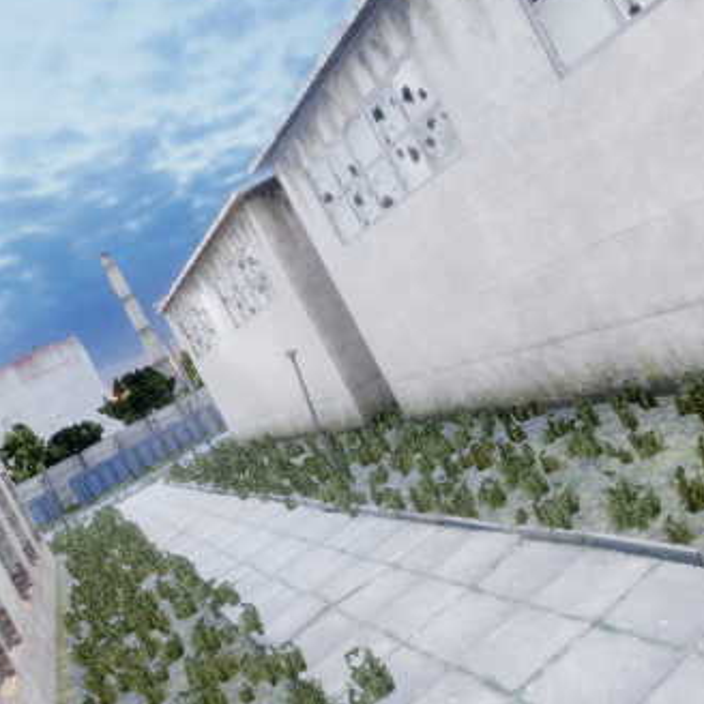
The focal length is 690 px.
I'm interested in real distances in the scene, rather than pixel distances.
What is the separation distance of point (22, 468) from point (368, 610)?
194ft

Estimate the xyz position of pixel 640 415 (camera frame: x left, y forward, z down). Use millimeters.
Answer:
(-4356, 10487, 935)

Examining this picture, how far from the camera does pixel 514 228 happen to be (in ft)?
38.3

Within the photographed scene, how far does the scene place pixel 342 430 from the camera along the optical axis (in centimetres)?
2253

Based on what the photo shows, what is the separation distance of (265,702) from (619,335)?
7342 mm

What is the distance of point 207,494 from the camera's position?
83.1 feet

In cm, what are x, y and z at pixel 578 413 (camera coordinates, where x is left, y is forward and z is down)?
(-362, 1109, 96)

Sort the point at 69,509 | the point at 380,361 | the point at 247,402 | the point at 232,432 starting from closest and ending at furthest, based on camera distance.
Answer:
the point at 380,361 < the point at 247,402 < the point at 232,432 < the point at 69,509

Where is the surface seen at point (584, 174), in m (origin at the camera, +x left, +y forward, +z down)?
(-3.39, 9.98, -2.60)

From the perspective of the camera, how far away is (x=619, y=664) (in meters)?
5.53

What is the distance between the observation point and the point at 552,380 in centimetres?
1274

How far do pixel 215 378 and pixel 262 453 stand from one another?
737 centimetres

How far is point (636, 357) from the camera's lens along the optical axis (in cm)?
1082

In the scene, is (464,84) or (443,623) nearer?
(443,623)

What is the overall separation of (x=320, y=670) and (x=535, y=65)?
849 cm

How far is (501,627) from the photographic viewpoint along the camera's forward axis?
6.86 m

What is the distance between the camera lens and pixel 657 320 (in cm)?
1016

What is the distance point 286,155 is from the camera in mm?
17011

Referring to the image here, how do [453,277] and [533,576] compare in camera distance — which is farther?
[453,277]

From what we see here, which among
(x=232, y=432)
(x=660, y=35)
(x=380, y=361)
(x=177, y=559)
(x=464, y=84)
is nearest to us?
(x=660, y=35)

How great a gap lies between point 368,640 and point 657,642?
3.51 metres

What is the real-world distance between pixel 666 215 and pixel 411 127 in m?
5.26

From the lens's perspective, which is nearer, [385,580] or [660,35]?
[660,35]
